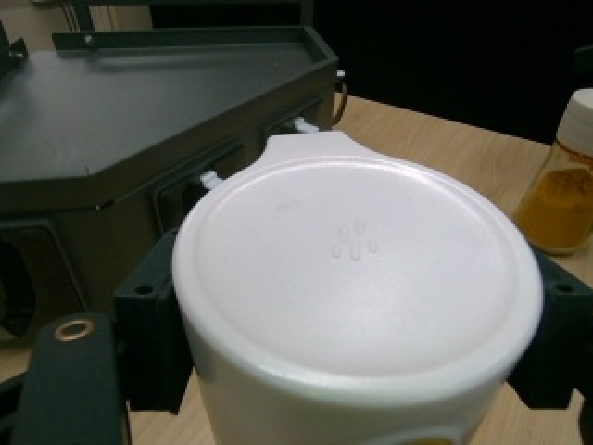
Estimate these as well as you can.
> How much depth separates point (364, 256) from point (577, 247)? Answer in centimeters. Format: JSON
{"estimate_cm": 29.2}
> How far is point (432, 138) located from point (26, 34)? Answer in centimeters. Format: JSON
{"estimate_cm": 130.3}
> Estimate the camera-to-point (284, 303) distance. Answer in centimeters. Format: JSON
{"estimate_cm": 6.6}
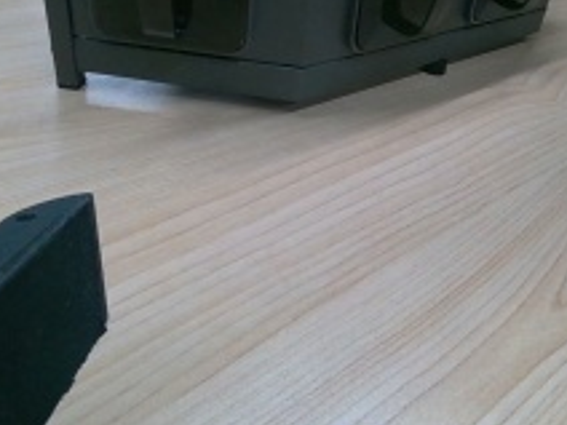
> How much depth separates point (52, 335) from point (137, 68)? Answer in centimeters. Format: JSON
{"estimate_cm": 22.5}
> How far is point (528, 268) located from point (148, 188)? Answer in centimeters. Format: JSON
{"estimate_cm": 15.8}
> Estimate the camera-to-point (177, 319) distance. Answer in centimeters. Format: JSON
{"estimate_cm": 19.1}
